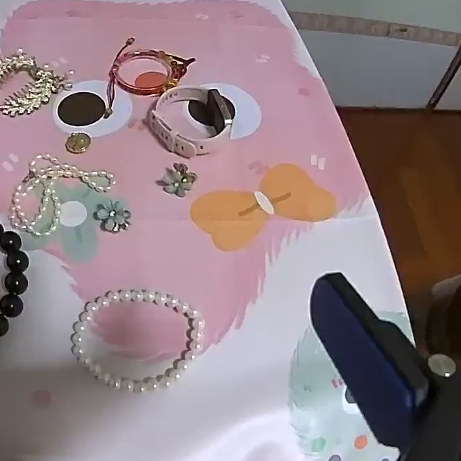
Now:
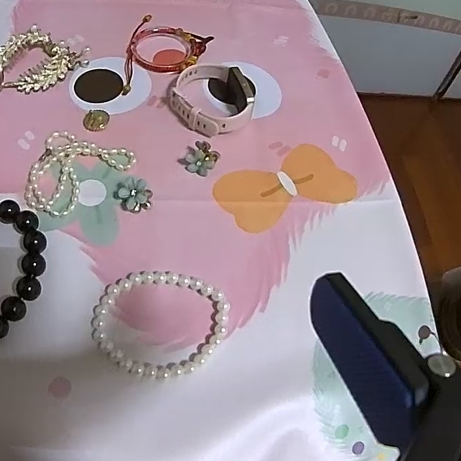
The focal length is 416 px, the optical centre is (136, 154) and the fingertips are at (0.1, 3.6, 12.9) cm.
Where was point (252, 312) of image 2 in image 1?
[227, 328]
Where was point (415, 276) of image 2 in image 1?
[393, 292]
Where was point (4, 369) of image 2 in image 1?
out of view
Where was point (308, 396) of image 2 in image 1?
[283, 410]
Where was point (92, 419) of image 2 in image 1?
[74, 430]
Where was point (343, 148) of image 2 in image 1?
[322, 166]
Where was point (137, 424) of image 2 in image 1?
[116, 435]
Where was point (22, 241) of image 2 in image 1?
[6, 260]
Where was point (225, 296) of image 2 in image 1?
[200, 313]
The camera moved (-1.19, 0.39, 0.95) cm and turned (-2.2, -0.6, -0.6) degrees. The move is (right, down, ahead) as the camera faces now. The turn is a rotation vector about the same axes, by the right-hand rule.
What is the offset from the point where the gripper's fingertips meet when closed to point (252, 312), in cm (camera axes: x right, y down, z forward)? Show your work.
In image 1: (227, 328)
Lens distortion: too large to triangulate
Depth ≈ 23.2 cm
Right of the camera ≈ 7.0 cm
Down from the camera ≈ 9.5 cm
From the fingertips = (right, down, depth) − fingertips = (7.0, 9.5, 23.2) − (0.1, 3.6, 12.9) = (6.9, 5.9, 10.3) cm
Between the fingers? no
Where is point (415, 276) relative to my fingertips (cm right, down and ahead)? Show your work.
In image 1: (393, 292)
Lens distortion: too large to triangulate
Depth ≈ 23.7 cm
Right of the camera ≈ 19.8 cm
Down from the camera ≈ 8.7 cm
From the fingertips = (right, down, depth) − fingertips = (19.8, 8.7, 23.7) − (0.1, 3.6, 12.9) = (19.7, 5.1, 10.8) cm
Between the fingers? no
